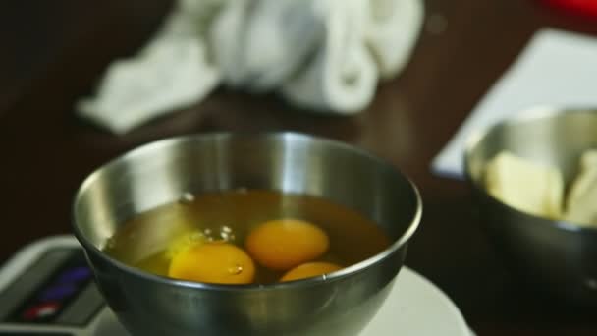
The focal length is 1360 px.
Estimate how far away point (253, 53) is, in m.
0.992
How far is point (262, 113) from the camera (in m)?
1.005
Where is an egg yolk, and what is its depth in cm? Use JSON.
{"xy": [286, 244], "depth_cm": 64.9}
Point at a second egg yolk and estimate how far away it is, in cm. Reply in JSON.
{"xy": [213, 264], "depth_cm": 62.4}
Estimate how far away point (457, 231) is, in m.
0.817
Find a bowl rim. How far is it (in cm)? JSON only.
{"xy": [247, 287], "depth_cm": 56.2}
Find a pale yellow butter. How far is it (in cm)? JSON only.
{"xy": [525, 185], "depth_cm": 77.3}
